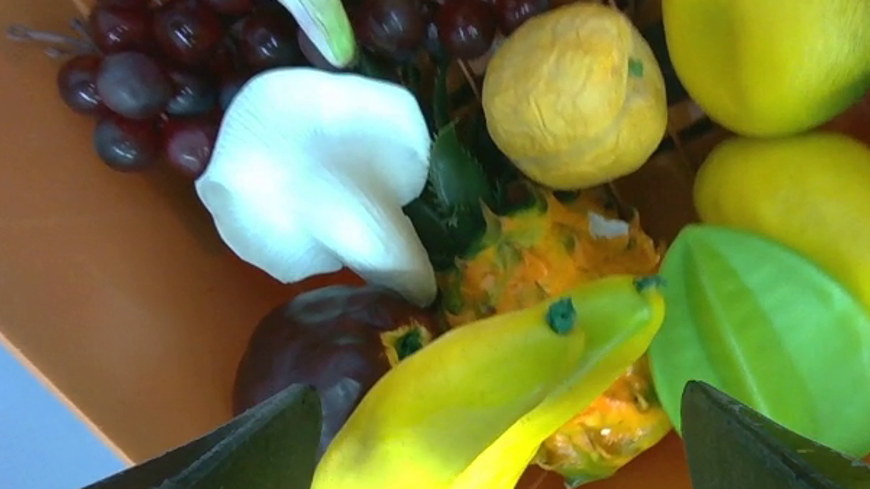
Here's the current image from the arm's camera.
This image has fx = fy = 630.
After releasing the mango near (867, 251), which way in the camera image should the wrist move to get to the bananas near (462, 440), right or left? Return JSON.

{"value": "left"}

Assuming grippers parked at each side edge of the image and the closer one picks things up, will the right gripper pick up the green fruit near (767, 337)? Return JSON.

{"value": "yes"}

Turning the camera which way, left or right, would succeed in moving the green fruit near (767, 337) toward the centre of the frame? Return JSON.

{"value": "right"}

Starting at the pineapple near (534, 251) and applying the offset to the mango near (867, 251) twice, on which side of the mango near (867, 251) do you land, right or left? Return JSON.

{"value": "right"}

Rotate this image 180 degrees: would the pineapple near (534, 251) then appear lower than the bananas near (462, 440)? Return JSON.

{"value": "yes"}

